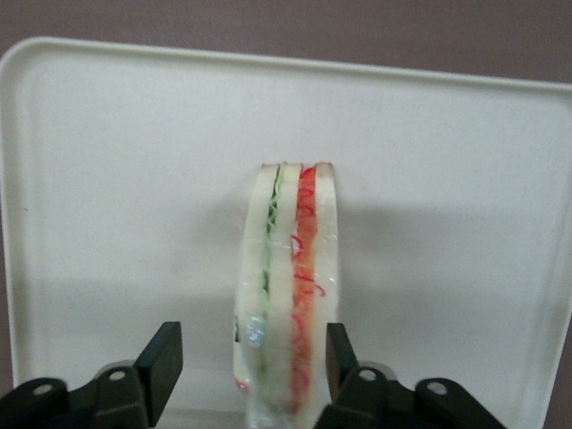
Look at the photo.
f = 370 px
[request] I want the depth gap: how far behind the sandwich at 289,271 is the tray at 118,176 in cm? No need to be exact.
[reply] 6cm.
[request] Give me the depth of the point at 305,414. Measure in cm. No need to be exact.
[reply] 17cm.
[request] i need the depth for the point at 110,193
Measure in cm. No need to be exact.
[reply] 24cm.
